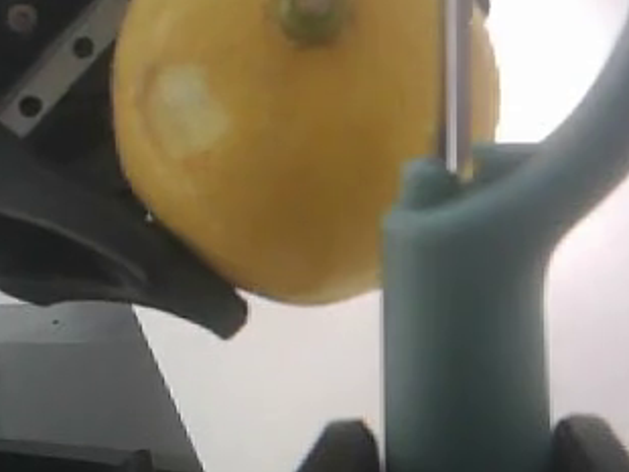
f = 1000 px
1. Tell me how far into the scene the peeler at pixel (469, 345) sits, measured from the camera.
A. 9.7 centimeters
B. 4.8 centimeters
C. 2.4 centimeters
A.
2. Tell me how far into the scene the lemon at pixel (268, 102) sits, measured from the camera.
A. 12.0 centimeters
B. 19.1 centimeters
A.
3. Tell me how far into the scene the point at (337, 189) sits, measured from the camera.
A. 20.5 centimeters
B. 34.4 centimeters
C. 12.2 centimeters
C.
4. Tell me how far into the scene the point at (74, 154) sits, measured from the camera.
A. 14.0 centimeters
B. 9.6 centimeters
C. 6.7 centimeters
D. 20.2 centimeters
D.
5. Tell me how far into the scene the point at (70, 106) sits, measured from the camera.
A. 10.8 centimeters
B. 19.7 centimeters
B.
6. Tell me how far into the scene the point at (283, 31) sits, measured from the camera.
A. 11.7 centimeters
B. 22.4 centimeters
A.
